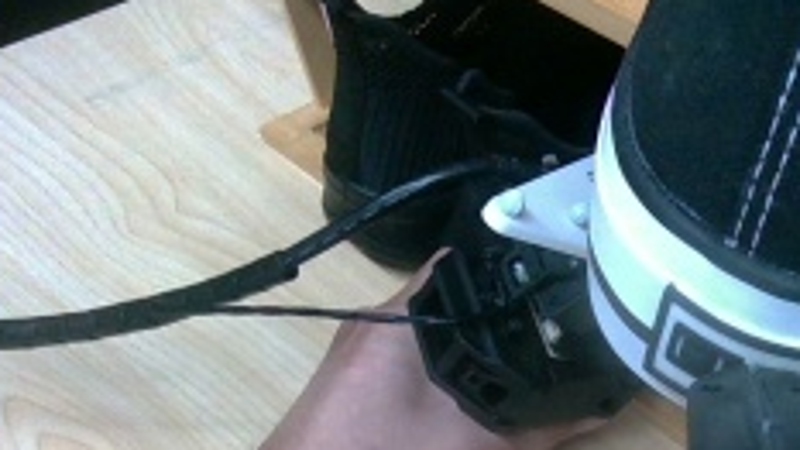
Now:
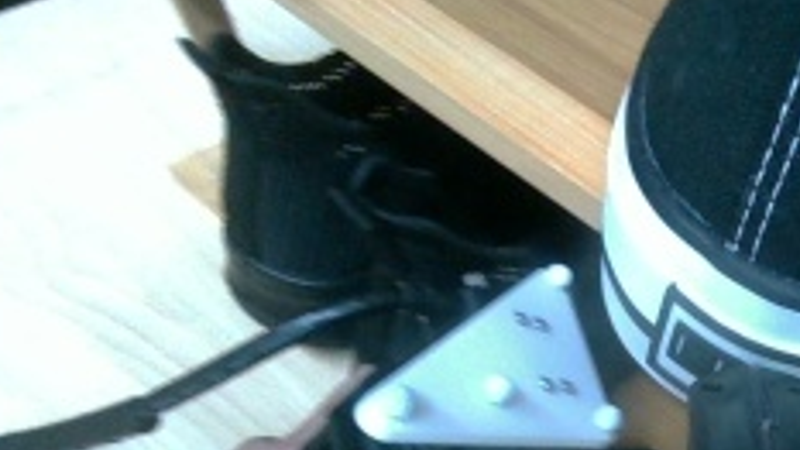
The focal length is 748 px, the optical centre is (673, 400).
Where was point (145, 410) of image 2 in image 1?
[290, 259]
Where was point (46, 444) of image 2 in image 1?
[211, 294]
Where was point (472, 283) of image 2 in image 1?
[551, 162]
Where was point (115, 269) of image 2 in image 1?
[216, 211]
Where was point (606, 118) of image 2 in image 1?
out of view
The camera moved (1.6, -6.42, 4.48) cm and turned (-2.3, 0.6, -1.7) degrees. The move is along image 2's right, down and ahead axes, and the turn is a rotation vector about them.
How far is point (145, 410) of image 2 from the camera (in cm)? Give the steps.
Match in image 1: (290, 259)
Lens distortion: small
With the camera's turn undone = (290, 259) rotated by (2.3, -0.6, 1.7) degrees = (282, 215)
Disparity in y = 215 − 410 = -195 px
Pixels from centre = 215 − 400 = -185 px
Depth = (focal length × move down − pixels from centre × move ahead) / disparity = (748 × (-6.42) − (-185) × 4.48) / (-195) = (-4802.16 − (-828.8)) / (-195) = -3973.36 / (-195) = 20.4 cm
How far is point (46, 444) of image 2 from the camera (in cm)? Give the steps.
Match in image 1: (211, 294)
Lens distortion: small
With the camera's turn undone = (211, 294) rotated by (2.3, -0.6, 1.7) degrees = (201, 248)
Disparity in y = 248 − 444 = -196 px
Pixels from centre = 248 − 400 = -152 px
Depth = (focal length × move down − pixels from centre × move ahead) / disparity = (748 × (-6.42) − (-152) × 4.48) / (-196) = (-4802.16 − (-680.96)) / (-196) = -4121.2 / (-196) = 21.0 cm
